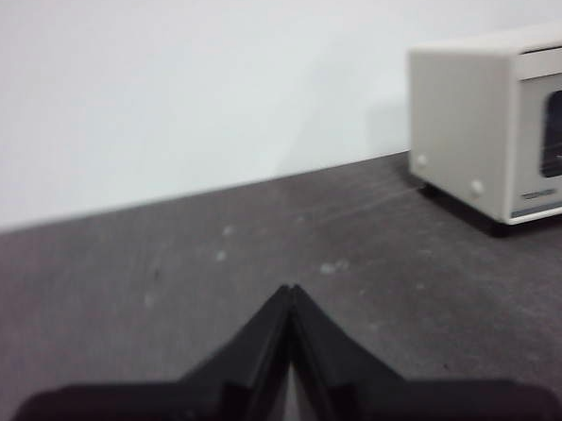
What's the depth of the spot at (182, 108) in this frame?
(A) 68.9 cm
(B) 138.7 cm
A

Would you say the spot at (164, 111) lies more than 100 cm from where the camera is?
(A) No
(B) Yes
A

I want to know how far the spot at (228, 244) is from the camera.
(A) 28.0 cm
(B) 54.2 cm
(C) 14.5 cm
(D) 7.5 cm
B

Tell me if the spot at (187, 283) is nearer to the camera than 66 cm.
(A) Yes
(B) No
A

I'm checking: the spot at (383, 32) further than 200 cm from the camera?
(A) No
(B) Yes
A

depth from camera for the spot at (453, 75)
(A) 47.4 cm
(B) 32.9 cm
A

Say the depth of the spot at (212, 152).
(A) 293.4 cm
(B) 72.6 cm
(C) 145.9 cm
B

